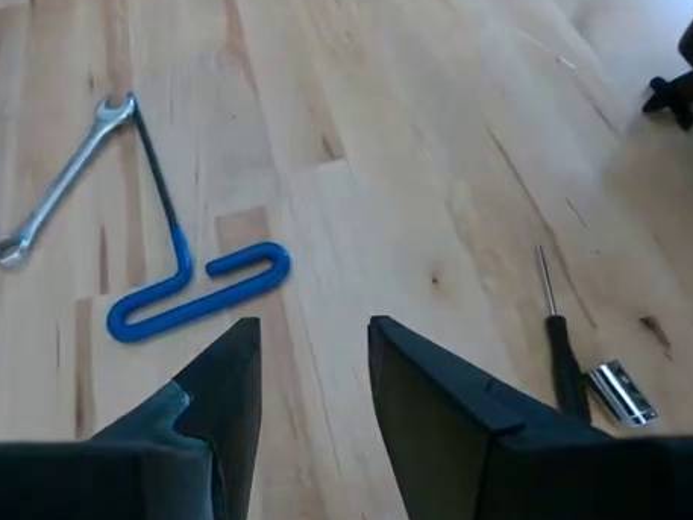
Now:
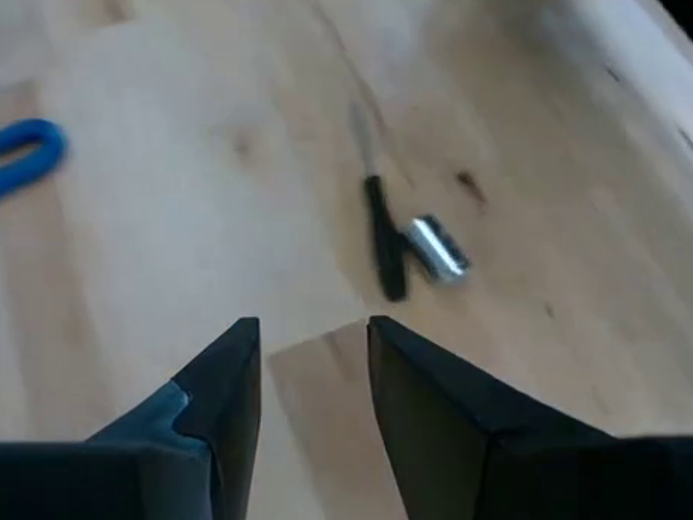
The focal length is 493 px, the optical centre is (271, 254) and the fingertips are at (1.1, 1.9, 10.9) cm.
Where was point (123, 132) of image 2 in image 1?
[335, 258]
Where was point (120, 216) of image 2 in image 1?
[332, 330]
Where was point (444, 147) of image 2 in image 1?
[626, 290]
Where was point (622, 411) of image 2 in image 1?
out of view
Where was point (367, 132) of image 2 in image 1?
[550, 272]
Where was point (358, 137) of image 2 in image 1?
[541, 276]
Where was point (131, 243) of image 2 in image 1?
[340, 354]
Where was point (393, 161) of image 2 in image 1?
[575, 302]
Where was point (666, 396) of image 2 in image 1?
out of view
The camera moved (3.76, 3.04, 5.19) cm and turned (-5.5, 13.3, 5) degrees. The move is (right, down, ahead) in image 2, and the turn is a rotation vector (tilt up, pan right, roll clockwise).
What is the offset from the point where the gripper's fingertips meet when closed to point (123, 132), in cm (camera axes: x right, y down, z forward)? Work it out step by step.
Same point in image 1: (335, 258)
Lens distortion: small
Without the rotation = (335, 258) rotated by (5.5, -13.3, -5) degrees = (218, 210)
Parallax in x = 218 - 123 = 95 px
Pixels from centre = 218 - 271 = -53 px
Depth = (focal length × move right - pixels from centre × move ahead) / parallax = (493 × 3.76 - (-53) × 5.19) / 95 = (1853.68 - (-275.07)) / 95 = 2128.75 / 95 = 22.4 cm
Right of the camera = (x - centre x) × depth / focal length = (123 - 271) × 22.4 / 493 = -6.7 cm
Down from the camera = (y - centre y) × depth / focal length = (132 - 254) × 22.4 / 493 = -5.5 cm
From the fingertips = (right, down, depth) - fingertips = (-6.7, -5.5, 22.4) - (1.1, 1.9, 10.9) = (-7.8, -7.4, 11.5) cm
Between the fingers? no
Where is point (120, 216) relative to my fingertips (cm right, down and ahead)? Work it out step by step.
Same point in image 1: (332, 330)
Lens distortion: small
Without the rotation = (332, 330) rotated by (5.5, -13.3, -5) degrees = (221, 281)
Parallax in x = 221 - 120 = 101 px
Pixels from centre = 221 - 271 = -50 px
Depth = (focal length × move right - pixels from centre × move ahead) / parallax = (493 × 3.76 - (-50) × 5.19) / 101 = (1853.68 - (-259.5)) / 101 = 2113.18 / 101 = 20.9 cm
Right of the camera = (x - centre x) × depth / focal length = (120 - 271) × 20.9 / 493 = -6.4 cm
Down from the camera = (y - centre y) × depth / focal length = (216 - 254) × 20.9 / 493 = -1.6 cm
From the fingertips = (right, down, depth) - fingertips = (-6.4, -1.6, 20.9) - (1.1, 1.9, 10.9) = (-7.5, -3.5, 10.0) cm
Between the fingers? no
